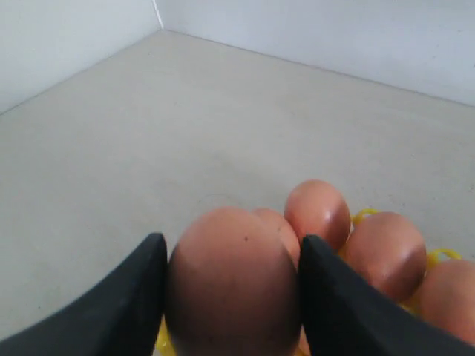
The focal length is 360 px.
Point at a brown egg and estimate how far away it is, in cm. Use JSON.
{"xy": [231, 303], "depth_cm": 9.1}
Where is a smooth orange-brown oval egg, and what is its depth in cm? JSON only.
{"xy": [274, 219], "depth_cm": 21.7}
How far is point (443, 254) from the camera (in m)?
0.204
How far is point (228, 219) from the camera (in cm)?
10.6
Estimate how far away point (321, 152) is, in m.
0.357
